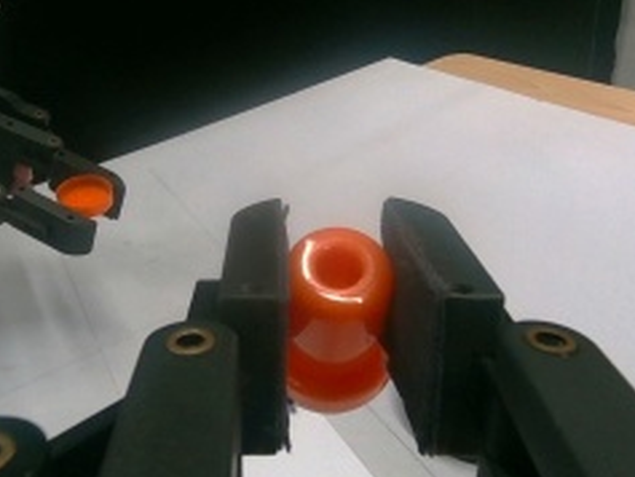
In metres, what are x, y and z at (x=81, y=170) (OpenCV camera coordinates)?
(-0.119, -0.034, 0.286)

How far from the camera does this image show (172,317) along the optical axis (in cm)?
32.7

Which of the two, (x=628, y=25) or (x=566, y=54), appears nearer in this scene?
(x=566, y=54)

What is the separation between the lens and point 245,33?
87.0 centimetres

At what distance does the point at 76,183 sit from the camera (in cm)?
27.9

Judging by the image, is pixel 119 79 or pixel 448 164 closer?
pixel 448 164

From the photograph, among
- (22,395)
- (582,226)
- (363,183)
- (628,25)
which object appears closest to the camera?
(22,395)

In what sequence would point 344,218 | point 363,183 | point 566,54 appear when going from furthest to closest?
point 566,54, point 363,183, point 344,218

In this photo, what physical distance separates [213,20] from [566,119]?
0.567m

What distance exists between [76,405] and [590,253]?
27.7 cm

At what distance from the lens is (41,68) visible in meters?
0.747

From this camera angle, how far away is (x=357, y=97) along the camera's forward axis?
55.6 centimetres

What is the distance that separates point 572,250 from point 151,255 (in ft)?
0.836

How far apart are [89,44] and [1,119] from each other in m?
0.551

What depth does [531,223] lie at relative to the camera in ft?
1.152

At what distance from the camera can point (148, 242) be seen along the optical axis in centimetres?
39.6

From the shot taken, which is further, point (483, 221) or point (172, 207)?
point (172, 207)

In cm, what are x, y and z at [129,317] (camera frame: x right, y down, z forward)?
(-10.8, 4.6, 33.2)

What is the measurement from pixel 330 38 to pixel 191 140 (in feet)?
1.653

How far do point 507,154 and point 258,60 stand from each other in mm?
564

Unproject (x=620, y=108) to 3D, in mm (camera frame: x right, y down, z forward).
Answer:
(254, -110, 500)

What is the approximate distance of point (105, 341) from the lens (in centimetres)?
31.8

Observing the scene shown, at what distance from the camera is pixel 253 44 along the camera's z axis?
882 millimetres
